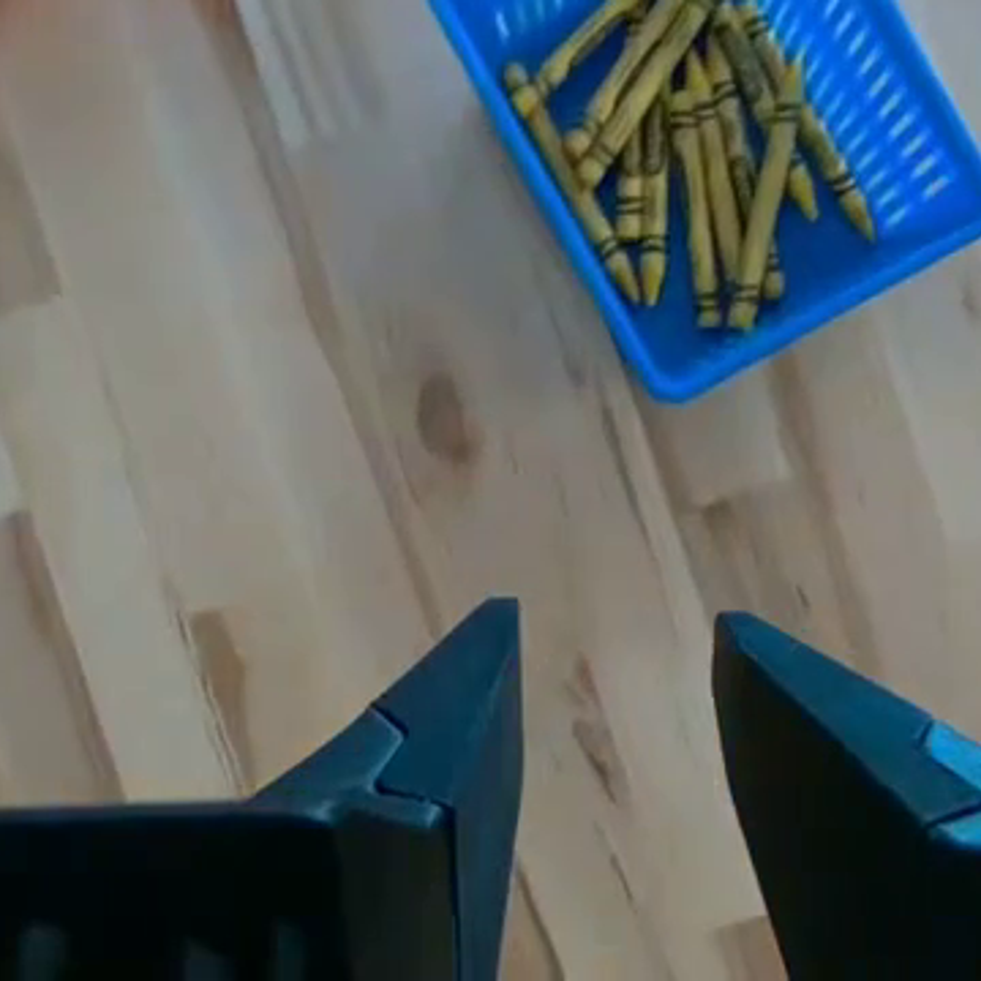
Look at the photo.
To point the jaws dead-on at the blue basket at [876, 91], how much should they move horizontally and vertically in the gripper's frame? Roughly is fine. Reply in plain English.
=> The gripper should go 86 mm right and 76 mm up.
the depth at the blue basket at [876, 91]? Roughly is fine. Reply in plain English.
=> Estimated at 267 mm.
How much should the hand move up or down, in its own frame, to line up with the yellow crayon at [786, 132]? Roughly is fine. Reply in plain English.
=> It's 64 mm up in the gripper's frame.
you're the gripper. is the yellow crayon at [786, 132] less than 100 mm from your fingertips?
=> No.
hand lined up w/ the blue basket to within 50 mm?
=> No.
